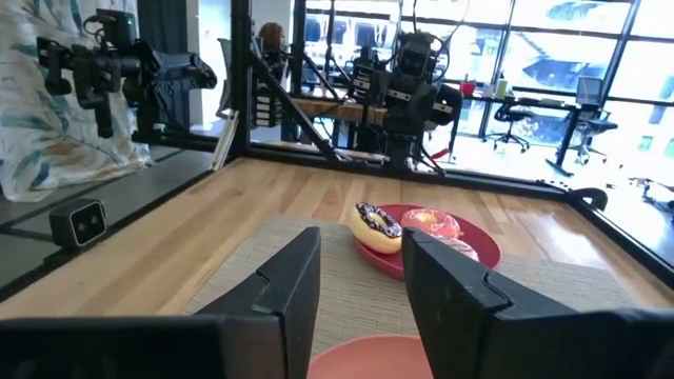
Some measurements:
Along the camera's viewing axis, the point at column 433, row 300 is 8.1 centimetres out.
Along the camera's viewing axis, the point at column 441, row 261 is 7.9 centimetres out.
Along the camera's viewing axis, the point at column 40, row 128 is 234.6 centimetres out.
Along the camera's viewing axis, the point at column 26, row 92 is 224.8 centimetres out.
Along the camera's viewing axis, the point at column 606, row 57 is 342.0 centimetres out.
Along the camera's viewing axis, the point at column 116, row 254 is 40.1 centimetres out.
